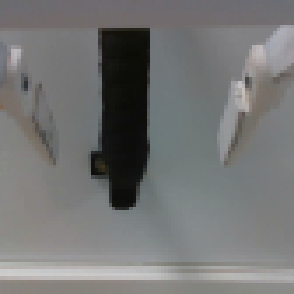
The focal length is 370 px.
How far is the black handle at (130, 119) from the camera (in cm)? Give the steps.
True size ≈ 2.5 cm
Endpoints: (103, 119), (145, 119)
Size in the image = 145 - 103 = 42 px
Depth = focal length * true size / size in the image = 370 * 2.5 / 42 = 22.0 cm
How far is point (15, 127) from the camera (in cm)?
29.3
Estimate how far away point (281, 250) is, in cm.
33.7
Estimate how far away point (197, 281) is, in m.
0.339
